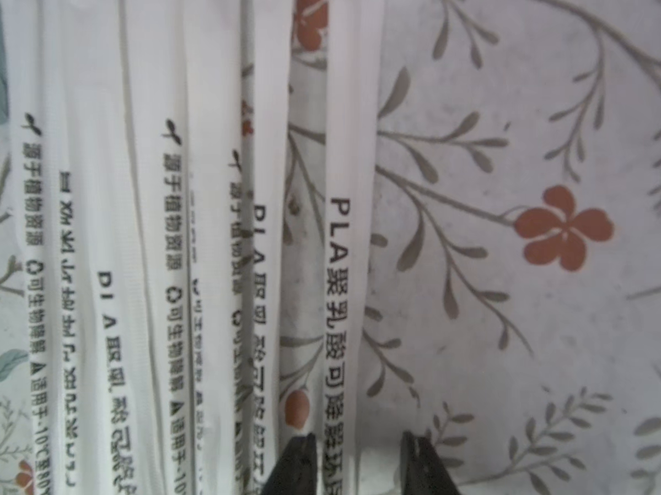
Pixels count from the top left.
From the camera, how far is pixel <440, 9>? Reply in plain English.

Estimated at 3.2 in.

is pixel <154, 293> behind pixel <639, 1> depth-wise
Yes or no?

yes

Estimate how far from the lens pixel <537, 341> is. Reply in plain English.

Roughly 3.3 in.

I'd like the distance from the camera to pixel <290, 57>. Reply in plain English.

Maybe 3.6 in.

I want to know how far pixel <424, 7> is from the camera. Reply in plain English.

Looks like 3.2 in.

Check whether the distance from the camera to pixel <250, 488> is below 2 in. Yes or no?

no

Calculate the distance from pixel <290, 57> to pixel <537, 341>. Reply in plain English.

Estimated: 3.4 in.

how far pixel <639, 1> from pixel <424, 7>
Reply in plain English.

1.7 in

